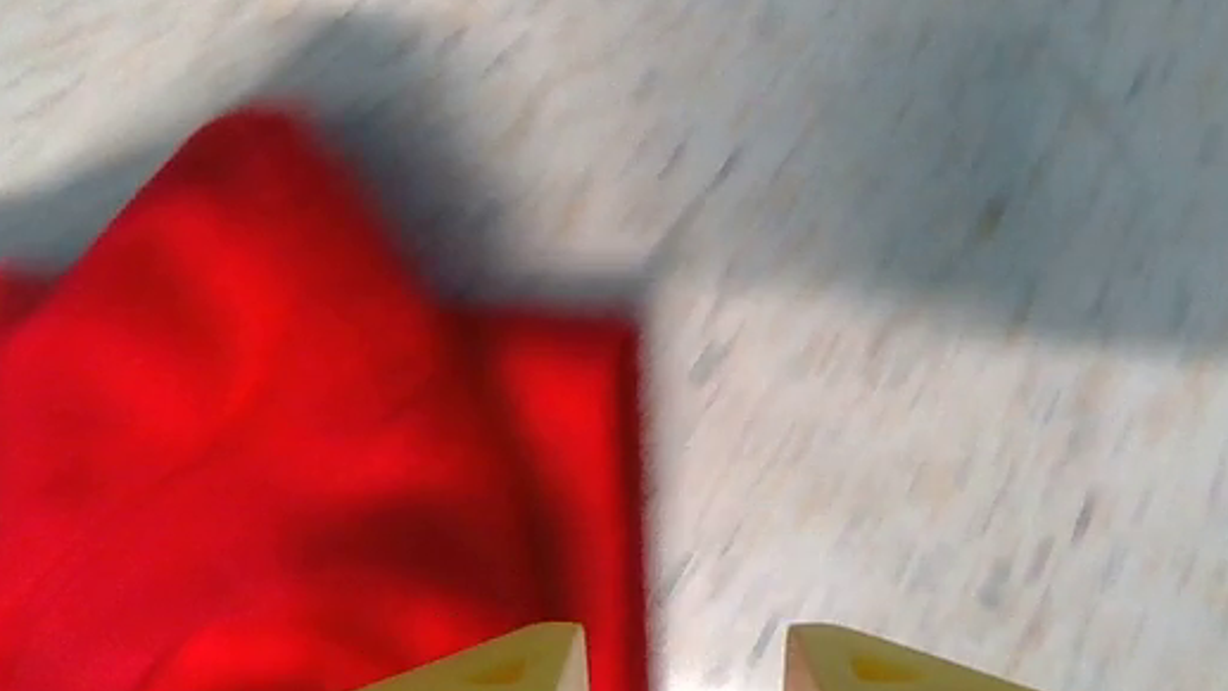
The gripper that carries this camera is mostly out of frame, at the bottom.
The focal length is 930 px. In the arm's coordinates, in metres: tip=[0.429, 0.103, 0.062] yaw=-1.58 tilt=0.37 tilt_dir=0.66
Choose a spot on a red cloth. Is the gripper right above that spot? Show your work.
Red cloth: at (231, 478)
Going straight down, the gripper lands at: (756, 506)
Gap right in the picture ≈ -0.069 m
Gap up in the picture ≈ 0.008 m
Picture right, in the arm's axes = (cos(yaw), sin(yaw)) = (cos(-1.58), sin(-1.58)) = (-0.009, -1.000)
Picture up, in the arm's axes = (-sin(yaw), cos(yaw)) = (1.000, -0.009)
Move = gap right × picture right + gap up × picture up = -0.069 × (-0.009, -1.000) + 0.008 × (1.000, -0.009) = (0.009, 0.069) m
Target = tip + move = (0.429, 0.103) + (0.009, 0.069) = (0.438, 0.172) m
Distance to move = √(0.009² + 0.069²) = 0.070 m
Lined up (within 0.02 m)? 0.070 ≥ 0.02, so no
